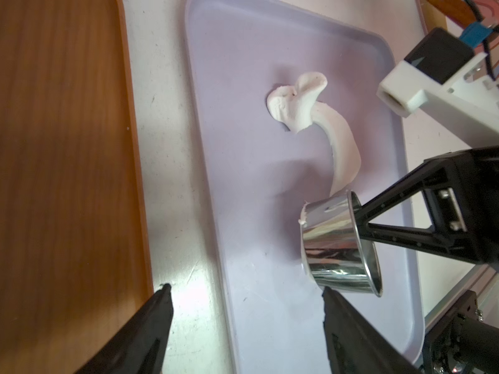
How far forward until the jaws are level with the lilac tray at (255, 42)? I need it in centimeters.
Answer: 14.4
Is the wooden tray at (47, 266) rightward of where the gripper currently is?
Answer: No
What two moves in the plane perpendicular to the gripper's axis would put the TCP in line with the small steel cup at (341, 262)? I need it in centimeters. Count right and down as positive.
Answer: (6.5, 2.1)
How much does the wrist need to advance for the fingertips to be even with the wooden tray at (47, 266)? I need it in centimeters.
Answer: 1.6
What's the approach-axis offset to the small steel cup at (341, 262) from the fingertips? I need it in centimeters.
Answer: 4.2
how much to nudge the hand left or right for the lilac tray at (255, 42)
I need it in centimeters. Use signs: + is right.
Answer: 0.9
